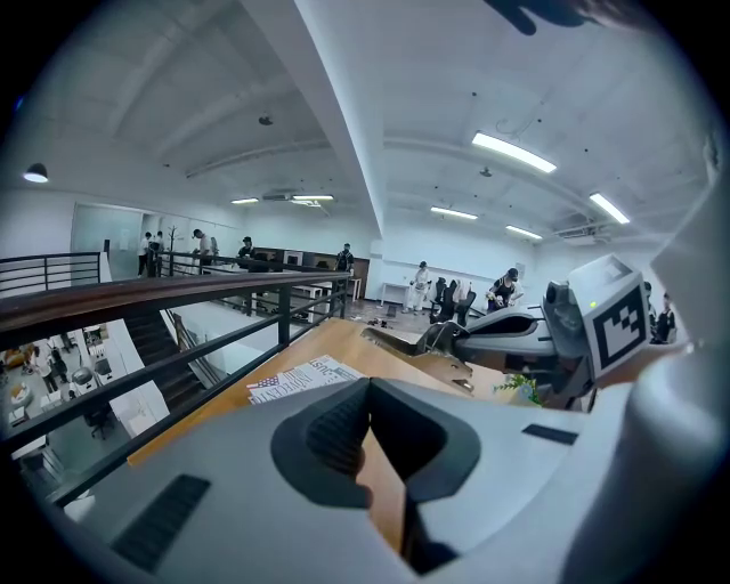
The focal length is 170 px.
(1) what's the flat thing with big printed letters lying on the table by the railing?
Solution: a printed paper or bag
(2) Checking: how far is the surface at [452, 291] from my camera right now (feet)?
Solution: 7.7 feet
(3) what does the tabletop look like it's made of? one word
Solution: wood
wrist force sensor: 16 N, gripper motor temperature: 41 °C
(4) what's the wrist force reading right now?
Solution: 16 N
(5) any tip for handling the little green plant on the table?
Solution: be gentle, don't crush the leaves
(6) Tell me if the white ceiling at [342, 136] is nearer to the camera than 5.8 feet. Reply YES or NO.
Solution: YES
